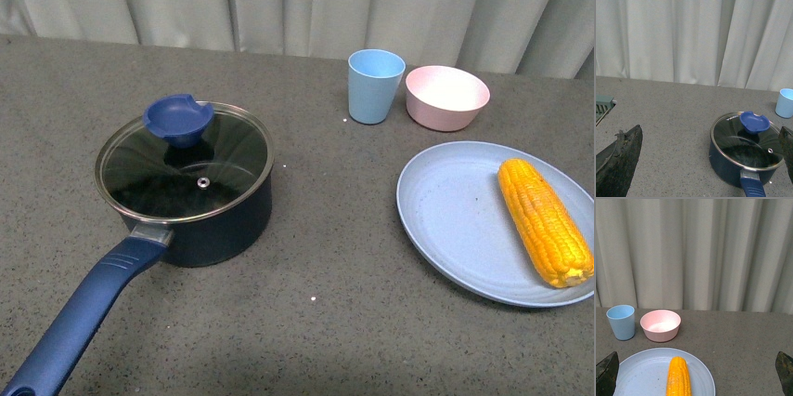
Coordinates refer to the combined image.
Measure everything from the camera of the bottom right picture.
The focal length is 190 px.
I want to know the distance between the gripper fingertips and the corn @ [678, 390]. In cm, please. Digits only.
27.9
